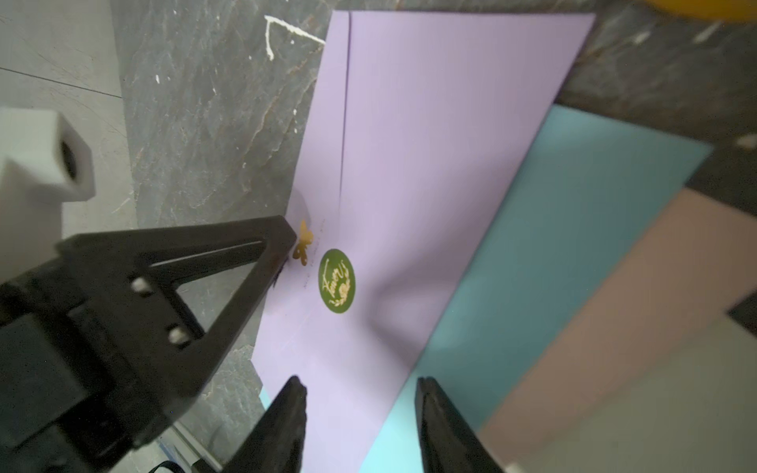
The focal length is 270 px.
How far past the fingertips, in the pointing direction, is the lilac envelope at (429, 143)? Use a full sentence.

The fingertips would come level with the lilac envelope at (429, 143) after a forward move of 4.5 centimetres.

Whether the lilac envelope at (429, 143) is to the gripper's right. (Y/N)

Y

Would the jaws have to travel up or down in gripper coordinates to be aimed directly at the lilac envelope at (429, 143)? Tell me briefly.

Move up.

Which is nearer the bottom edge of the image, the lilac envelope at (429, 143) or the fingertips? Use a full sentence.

The fingertips are nearer the bottom of the image than the lilac envelope at (429, 143).

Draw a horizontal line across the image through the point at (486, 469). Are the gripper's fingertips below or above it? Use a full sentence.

The gripper's fingertips appear above the point at (486, 469) in the image.

